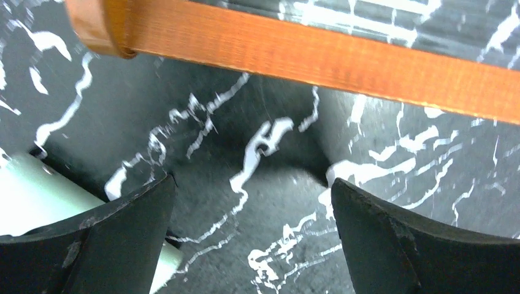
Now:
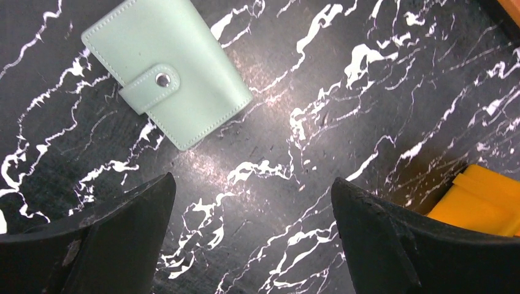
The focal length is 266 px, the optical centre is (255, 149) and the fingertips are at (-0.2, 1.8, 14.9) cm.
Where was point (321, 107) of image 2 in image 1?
[291, 245]
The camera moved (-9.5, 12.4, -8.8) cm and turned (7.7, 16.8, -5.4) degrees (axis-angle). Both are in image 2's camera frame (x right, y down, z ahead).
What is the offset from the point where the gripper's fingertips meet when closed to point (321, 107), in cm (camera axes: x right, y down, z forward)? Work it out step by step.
In image 1: (291, 245)
Lens distortion: small
Without the rotation = (291, 245) rotated by (-7.7, -16.8, 5.4) degrees = (201, 288)
Shift in y = 288 − 107 = 181 px
Pixels from centre = 288 − 149 = 139 px
Depth = (focal length × move down − pixels from centre × move ahead) ÷ shift = (266 × 12.4 − 139 × (-8.8)) ÷ 181 = (3298.4 − (-1223.2)) ÷ 181 = 4521.6 ÷ 181 = 25.0 cm
Right of the camera = (x − centre x) × depth ÷ focal length = (321 − 255) × 25.0 ÷ 266 = 6.2 cm
Down from the camera = (y − centre y) × depth ÷ focal length = (107 − 149) × 25.0 ÷ 266 = -3.9 cm
From the fingertips = (right, down, depth) − fingertips = (6.2, -3.9, 25.0) − (-0.2, 1.8, 14.9) = (6.4, -5.7, 10.1) cm
Would the fingertips close on that exact spot? no
